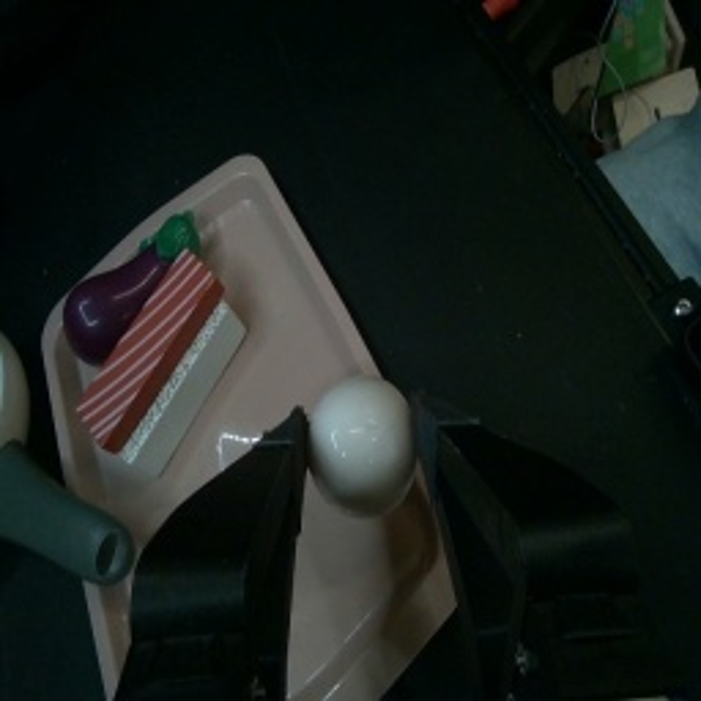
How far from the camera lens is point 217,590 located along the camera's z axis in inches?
2.75

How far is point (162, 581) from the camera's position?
0.07 meters

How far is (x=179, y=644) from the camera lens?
0.07 meters

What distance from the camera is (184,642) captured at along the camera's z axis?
0.229ft

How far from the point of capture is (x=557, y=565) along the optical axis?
71 mm

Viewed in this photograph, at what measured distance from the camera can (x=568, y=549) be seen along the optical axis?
7.2 centimetres
